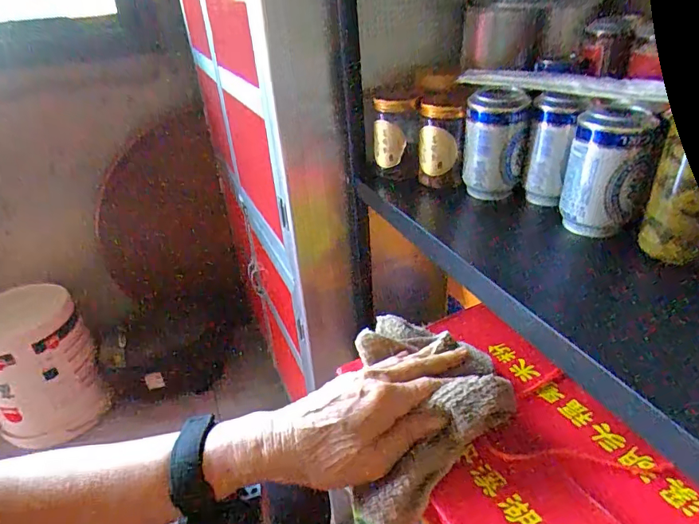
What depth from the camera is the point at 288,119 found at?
2.229ft

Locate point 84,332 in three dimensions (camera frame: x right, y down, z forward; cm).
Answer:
(-69.4, 18.5, 121.0)

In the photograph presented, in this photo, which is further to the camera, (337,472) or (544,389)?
(544,389)

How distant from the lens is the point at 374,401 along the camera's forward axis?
0.331 m

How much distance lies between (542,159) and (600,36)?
170 millimetres

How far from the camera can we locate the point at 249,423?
342 mm

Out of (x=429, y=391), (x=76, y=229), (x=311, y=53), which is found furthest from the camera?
(x=76, y=229)

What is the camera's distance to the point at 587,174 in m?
0.433

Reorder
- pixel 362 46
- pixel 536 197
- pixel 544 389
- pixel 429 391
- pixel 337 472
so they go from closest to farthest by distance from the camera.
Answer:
pixel 337 472 < pixel 429 391 < pixel 544 389 < pixel 536 197 < pixel 362 46

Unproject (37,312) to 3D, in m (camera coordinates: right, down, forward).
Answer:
(-0.772, 0.125, 1.140)

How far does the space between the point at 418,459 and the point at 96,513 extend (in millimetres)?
219

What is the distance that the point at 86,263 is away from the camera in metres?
1.186

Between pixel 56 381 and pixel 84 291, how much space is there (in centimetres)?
24.3

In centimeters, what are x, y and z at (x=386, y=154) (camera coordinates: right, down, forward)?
(4.8, -13.7, 58.7)

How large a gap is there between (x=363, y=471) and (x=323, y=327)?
1.691ft

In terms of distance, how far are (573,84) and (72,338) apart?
4.067 feet

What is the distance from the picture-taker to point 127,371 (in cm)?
124.8

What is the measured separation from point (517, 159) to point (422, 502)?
0.366 meters

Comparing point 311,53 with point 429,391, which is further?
point 311,53

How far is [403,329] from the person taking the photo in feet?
1.462

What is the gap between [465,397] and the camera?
334 mm

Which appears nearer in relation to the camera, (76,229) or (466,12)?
(466,12)

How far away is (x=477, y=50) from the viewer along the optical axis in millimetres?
623
